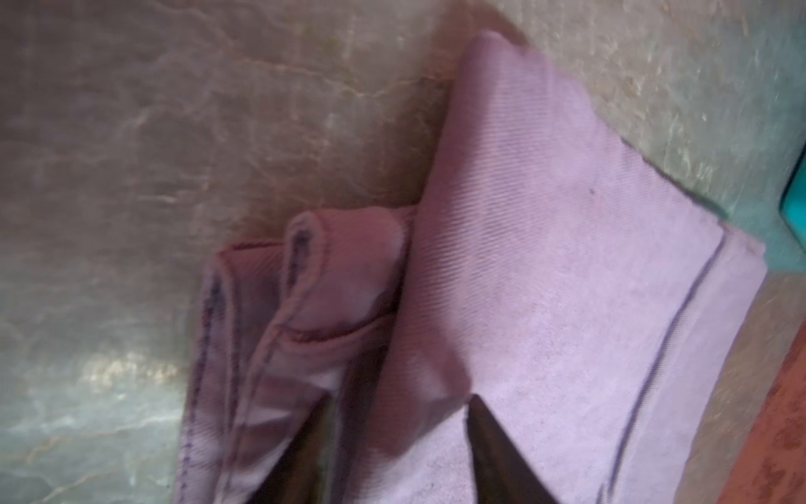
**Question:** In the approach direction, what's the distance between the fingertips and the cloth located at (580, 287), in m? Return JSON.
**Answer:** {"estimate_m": 0.034}

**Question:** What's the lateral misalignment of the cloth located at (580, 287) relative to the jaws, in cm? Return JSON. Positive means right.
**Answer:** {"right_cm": 7.4}

